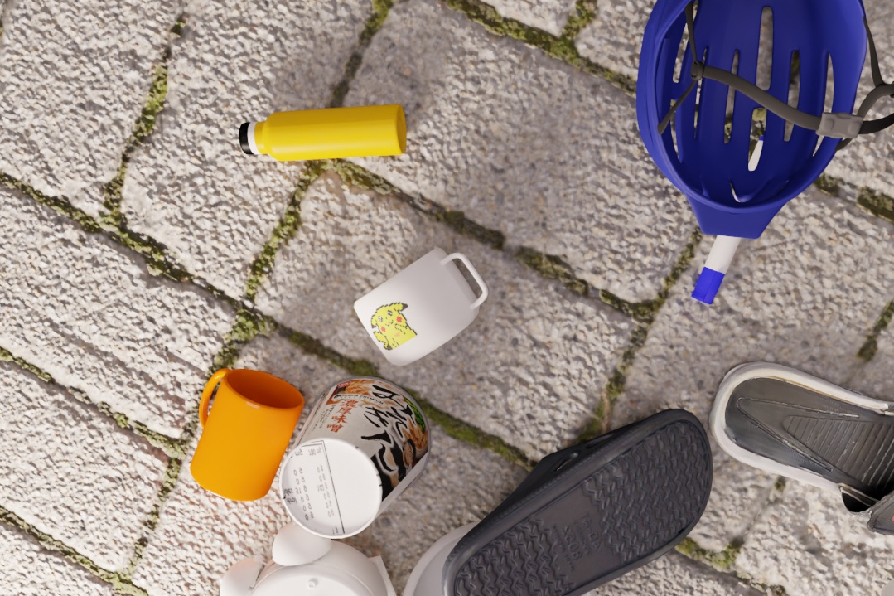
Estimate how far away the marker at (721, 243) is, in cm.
62.9
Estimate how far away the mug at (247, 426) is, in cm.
71.4
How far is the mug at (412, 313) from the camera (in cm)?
64.3
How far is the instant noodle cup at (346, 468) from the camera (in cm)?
66.7
